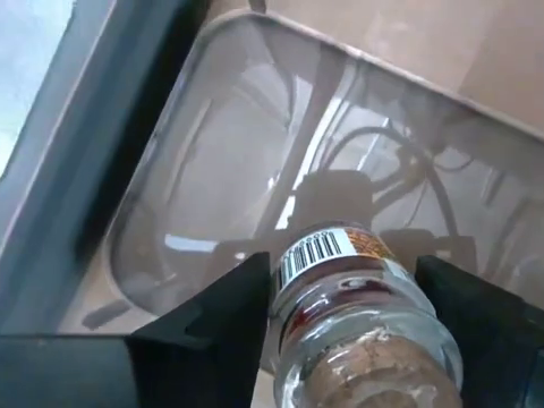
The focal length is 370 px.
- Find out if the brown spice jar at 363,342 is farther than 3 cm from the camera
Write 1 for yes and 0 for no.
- 1
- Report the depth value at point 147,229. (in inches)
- 5.5 in
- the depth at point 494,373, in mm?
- 65 mm
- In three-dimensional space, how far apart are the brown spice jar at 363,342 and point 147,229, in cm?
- 9.8 cm
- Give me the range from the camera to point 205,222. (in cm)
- 13.6 cm
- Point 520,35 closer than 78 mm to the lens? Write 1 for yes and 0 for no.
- 0
